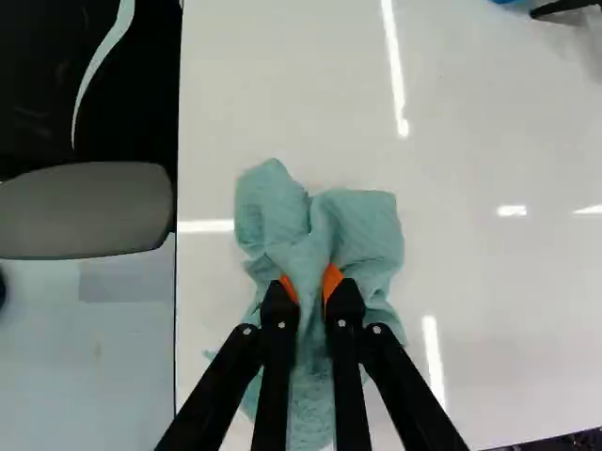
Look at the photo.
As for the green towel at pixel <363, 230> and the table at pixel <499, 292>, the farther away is the table.
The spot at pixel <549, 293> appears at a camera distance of 0.209 metres.
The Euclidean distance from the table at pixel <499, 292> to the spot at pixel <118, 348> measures 1.280 metres.
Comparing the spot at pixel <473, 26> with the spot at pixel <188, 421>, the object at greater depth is the spot at pixel <473, 26>.
